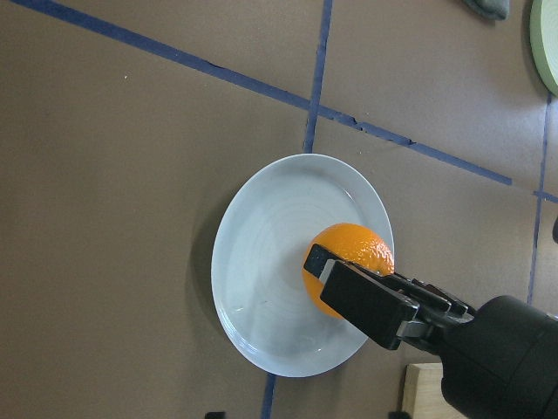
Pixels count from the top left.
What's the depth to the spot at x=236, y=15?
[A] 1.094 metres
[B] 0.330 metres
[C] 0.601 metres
B
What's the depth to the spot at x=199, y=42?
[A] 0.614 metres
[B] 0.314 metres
B
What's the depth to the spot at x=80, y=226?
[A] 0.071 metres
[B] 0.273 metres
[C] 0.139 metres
B
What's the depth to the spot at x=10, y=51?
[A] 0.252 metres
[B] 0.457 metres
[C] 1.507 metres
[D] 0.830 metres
A
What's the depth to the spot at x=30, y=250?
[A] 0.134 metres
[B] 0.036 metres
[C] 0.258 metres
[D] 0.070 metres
C
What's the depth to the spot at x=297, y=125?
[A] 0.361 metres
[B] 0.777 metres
A
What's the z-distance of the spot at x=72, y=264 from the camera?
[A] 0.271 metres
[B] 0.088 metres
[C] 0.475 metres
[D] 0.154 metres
A
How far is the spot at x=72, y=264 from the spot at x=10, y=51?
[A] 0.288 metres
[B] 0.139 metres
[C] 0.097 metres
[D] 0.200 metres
B
